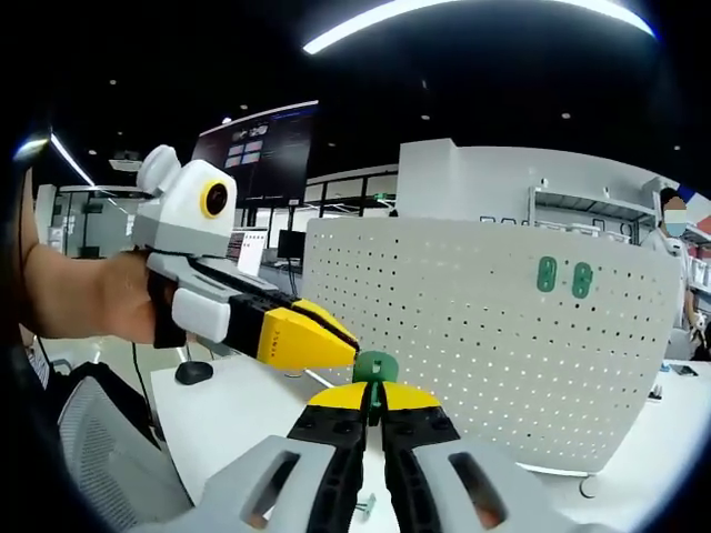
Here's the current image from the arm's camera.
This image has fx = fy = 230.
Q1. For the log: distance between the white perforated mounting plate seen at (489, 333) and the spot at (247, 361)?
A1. 0.561 meters.

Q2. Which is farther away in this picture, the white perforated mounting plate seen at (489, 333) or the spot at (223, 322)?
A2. The white perforated mounting plate seen at (489, 333).

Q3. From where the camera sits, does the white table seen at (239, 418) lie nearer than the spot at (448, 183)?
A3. Yes.

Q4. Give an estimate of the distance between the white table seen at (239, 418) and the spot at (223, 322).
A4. 0.368 meters.

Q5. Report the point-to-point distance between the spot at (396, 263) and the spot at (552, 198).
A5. 2.258 meters.

